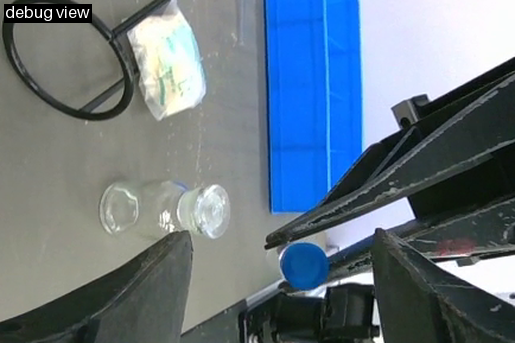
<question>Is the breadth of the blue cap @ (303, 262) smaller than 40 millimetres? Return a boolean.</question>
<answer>true</answer>
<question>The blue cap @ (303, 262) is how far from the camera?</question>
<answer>161 millimetres</answer>
